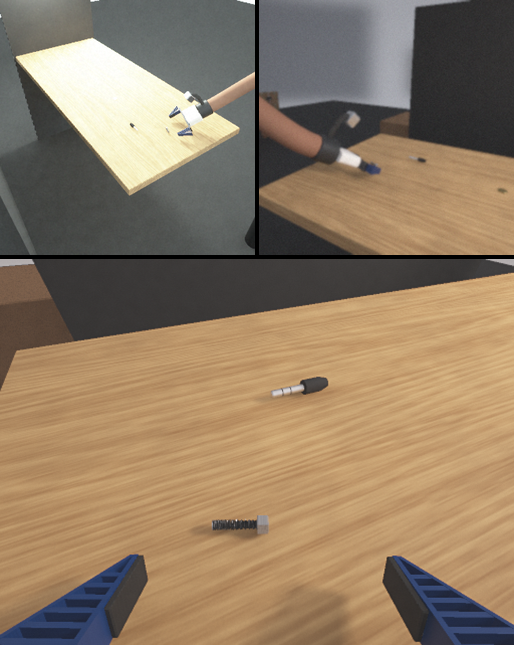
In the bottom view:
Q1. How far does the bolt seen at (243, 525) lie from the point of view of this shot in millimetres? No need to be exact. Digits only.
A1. 136

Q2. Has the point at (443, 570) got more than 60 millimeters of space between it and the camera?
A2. Yes

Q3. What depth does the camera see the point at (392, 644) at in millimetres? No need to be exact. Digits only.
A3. 107

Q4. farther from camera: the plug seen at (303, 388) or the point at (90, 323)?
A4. point at (90, 323)

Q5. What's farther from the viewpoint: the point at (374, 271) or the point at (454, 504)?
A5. point at (374, 271)

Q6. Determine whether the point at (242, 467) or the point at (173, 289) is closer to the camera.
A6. point at (242, 467)

